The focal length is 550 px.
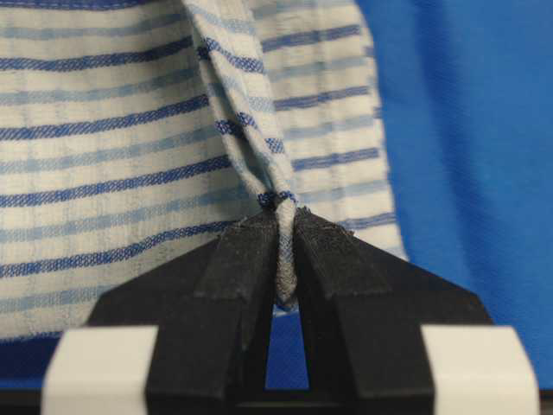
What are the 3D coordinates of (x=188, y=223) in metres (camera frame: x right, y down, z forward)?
(-0.027, 0.007, 0.188)

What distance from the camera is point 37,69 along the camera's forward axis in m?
0.199

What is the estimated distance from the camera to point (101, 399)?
0.064 metres

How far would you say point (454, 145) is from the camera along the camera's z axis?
20.6 cm

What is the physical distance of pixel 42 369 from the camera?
0.180 m

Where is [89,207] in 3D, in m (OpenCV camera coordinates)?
(-0.059, 0.001, 0.183)

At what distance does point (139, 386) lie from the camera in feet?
0.210

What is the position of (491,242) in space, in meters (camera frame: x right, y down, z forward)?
(0.080, 0.014, 0.195)

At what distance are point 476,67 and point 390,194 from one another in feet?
0.213

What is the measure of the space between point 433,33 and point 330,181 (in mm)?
81

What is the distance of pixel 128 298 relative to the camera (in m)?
0.081

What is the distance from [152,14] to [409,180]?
11.2cm

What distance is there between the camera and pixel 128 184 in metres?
0.186

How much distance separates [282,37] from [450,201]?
0.085 meters

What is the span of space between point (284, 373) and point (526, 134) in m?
0.126

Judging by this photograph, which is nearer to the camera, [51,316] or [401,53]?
[51,316]

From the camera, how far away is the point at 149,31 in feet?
0.659

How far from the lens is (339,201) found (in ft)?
0.630

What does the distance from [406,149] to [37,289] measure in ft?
0.455
